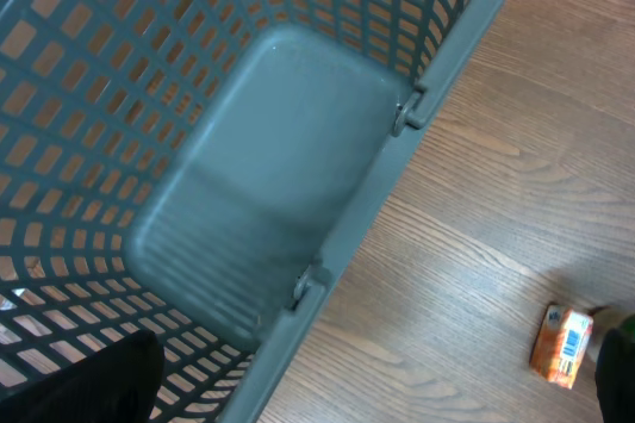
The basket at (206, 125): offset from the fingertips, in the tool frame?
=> Left by 19.9 cm, then down by 3.6 cm, then forward by 40.0 cm
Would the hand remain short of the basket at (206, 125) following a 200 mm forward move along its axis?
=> Yes
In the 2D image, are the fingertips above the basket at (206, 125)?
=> No
